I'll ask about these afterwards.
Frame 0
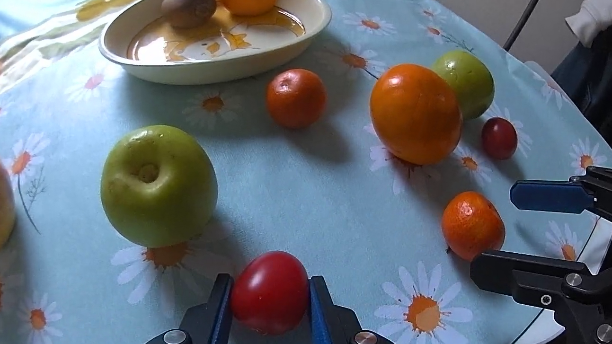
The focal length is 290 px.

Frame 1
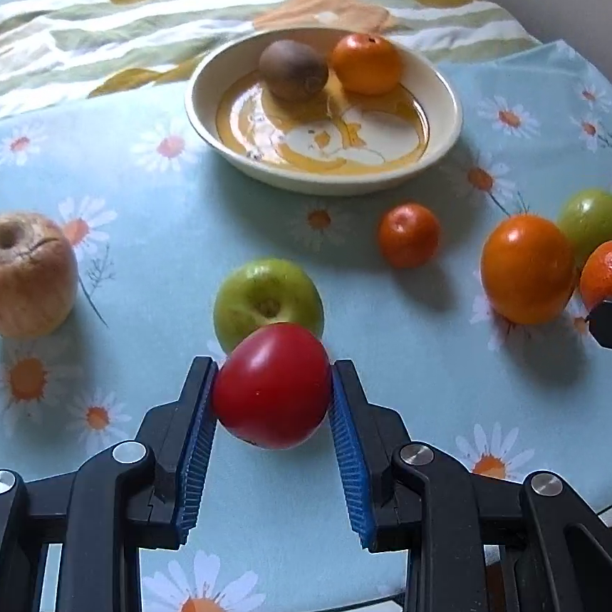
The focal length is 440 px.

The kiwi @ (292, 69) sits 305 mm from the camera.
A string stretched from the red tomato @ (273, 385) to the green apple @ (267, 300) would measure 89 mm.
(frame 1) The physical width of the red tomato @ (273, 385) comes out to 30 mm.
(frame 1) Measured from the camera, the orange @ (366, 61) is 302 mm away.
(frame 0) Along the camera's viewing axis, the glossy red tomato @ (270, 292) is 102 mm out.
